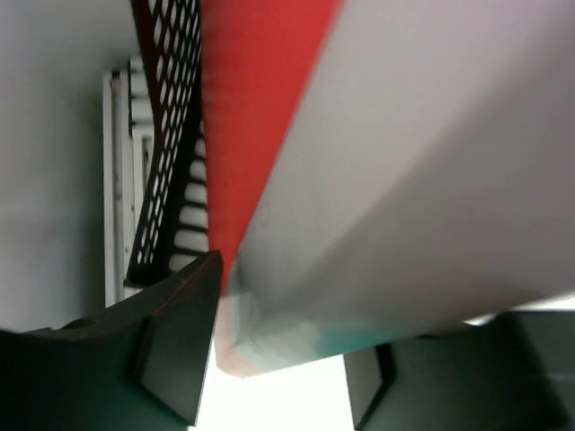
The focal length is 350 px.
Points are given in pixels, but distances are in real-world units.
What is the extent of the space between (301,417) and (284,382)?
3.8 centimetres

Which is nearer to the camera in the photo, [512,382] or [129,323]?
[512,382]

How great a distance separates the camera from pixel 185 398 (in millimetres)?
102

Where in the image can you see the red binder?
[252, 135]

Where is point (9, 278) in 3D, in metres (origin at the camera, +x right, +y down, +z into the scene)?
(-0.236, 0.049, 0.292)

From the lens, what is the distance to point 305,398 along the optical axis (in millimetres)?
347

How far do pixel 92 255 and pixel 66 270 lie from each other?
0.034 metres

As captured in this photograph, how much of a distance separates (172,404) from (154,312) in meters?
0.028

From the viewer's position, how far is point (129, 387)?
68 millimetres

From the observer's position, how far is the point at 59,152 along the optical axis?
0.343 metres

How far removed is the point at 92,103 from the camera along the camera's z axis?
1.295 ft

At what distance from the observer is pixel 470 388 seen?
0.045 metres

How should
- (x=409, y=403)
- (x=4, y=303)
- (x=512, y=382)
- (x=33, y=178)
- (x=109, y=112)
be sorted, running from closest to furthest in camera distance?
(x=512, y=382), (x=409, y=403), (x=4, y=303), (x=33, y=178), (x=109, y=112)

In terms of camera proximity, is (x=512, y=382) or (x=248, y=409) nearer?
(x=512, y=382)

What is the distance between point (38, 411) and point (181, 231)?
282mm

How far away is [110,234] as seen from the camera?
37.2cm

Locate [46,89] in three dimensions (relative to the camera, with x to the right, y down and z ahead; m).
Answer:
(-0.232, -0.125, 0.330)

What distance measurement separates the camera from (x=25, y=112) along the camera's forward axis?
305 mm
